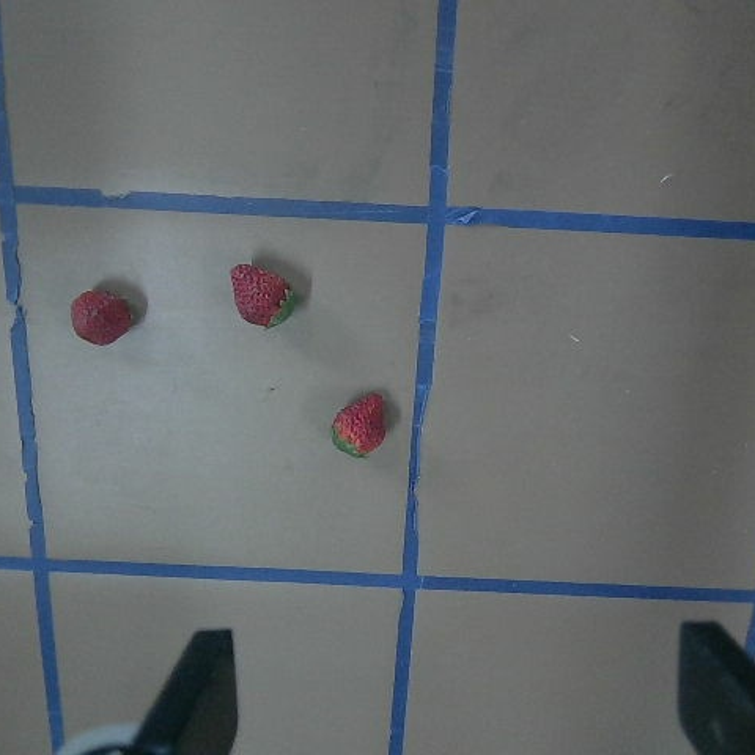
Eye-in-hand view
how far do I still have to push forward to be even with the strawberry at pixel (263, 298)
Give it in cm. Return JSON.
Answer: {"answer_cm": 24.6}
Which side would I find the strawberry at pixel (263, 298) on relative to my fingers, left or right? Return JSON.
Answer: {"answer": "left"}
